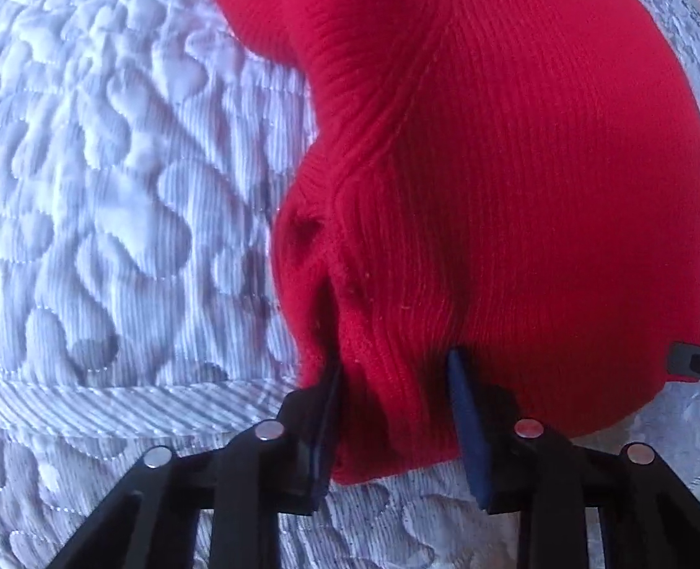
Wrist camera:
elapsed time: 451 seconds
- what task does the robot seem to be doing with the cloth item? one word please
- folding
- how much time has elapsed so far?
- 451 seconds have elapsed so far.
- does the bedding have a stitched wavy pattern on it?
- yes, it does
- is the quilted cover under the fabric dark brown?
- no, it's a pale whitish-blue
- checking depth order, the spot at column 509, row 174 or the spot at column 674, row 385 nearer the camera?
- the spot at column 509, row 174
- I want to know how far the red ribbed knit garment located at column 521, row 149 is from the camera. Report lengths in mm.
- about 109 millimetres
